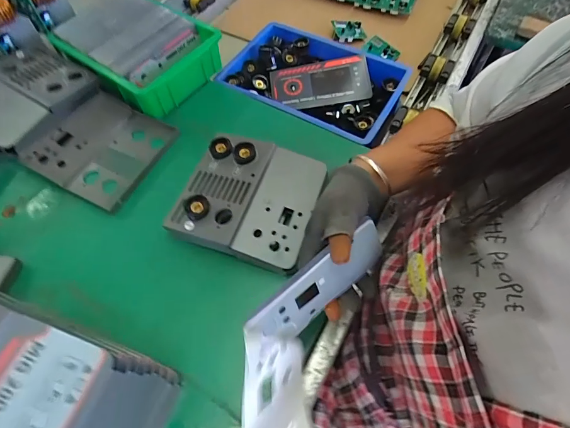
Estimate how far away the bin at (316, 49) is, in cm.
64.0
